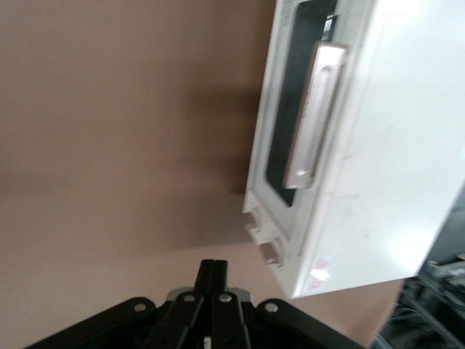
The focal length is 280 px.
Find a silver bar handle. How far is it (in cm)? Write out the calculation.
Location: (328, 54)
Opposite edges: (295, 188), (332, 43)
Apparent span = √((332 − 295)² + (188 − 43)²) = 150 px
Physical span ≈ 13.3 cm
Distance from the camera = focal length × physical span ÷ apparent span = 280 × 13.3 ÷ 150 = 24.8 cm
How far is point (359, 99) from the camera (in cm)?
23.6
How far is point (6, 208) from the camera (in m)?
0.38
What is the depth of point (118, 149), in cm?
39.5
